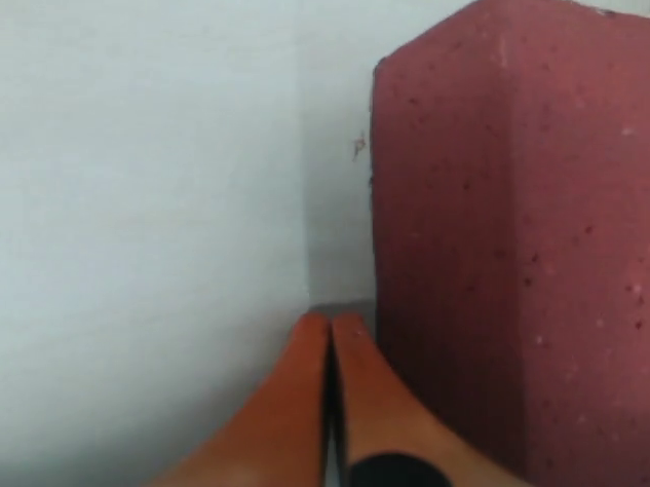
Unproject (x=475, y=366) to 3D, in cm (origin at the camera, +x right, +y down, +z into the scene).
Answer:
(2.8, 2.3, 9.6)

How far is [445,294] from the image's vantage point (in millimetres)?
104

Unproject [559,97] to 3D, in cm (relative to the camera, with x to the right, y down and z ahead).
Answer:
(4.1, -2.6, 8.9)

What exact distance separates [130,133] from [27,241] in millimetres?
29

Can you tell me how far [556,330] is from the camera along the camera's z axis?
89mm

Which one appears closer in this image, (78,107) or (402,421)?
(402,421)

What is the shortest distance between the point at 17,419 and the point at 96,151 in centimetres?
5.4

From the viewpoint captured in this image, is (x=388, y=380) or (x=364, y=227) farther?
(x=364, y=227)

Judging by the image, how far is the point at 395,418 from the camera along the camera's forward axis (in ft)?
0.248

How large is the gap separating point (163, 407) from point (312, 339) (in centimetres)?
3.7

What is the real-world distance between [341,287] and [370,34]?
6.5cm

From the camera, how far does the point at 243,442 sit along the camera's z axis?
0.070m

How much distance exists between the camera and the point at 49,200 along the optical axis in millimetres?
100

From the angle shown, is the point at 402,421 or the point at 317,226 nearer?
the point at 402,421

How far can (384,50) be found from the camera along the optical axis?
0.423ft

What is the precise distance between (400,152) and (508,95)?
33 mm

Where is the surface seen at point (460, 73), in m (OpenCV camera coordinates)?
(0.026, -0.033, 0.097)

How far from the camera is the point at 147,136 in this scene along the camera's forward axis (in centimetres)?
10.7

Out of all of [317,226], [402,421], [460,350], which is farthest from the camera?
[317,226]

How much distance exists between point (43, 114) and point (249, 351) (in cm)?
6.6

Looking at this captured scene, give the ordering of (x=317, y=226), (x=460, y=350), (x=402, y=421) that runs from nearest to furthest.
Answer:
(x=402, y=421) → (x=460, y=350) → (x=317, y=226)

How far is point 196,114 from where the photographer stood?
11.1 centimetres

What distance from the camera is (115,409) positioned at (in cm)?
10.7
